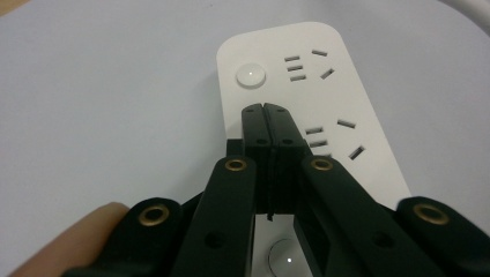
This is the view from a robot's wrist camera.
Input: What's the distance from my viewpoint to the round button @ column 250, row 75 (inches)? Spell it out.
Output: five inches
